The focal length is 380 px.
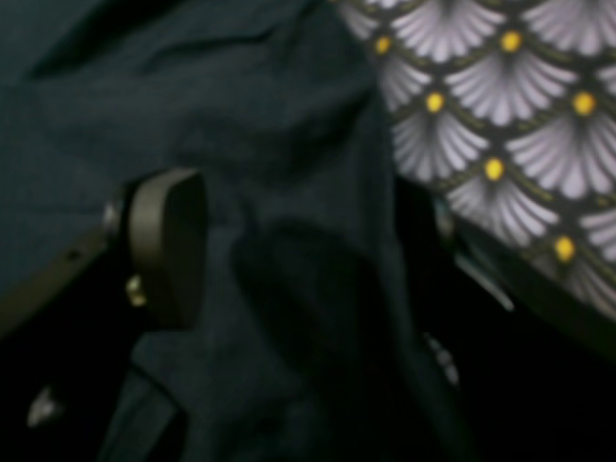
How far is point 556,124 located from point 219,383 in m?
0.118

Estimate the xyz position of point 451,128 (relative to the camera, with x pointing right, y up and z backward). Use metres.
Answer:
(0.043, 0.031, -0.115)

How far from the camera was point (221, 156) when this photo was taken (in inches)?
4.62

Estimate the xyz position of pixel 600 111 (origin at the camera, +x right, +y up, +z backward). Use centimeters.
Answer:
(7.8, 3.2, -10.2)

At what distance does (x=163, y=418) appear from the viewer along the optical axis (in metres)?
0.109

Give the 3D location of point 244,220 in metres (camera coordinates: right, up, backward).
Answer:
(-0.019, 0.003, -0.111)

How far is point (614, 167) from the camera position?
100mm

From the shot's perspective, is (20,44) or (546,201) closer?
(546,201)

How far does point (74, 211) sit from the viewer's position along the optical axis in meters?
0.134

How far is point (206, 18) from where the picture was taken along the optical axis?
5.33 inches

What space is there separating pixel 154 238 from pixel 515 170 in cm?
9.7

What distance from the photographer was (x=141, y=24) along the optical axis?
137 mm

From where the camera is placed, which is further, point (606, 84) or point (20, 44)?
point (20, 44)

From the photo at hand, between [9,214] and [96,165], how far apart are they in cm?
4.4

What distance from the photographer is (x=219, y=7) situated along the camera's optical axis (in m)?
0.141

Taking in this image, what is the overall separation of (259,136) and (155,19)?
7.0 cm

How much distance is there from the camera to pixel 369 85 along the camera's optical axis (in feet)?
0.388

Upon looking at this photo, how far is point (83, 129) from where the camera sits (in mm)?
138

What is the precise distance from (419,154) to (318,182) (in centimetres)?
3.4

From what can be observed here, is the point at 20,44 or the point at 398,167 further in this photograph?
the point at 20,44
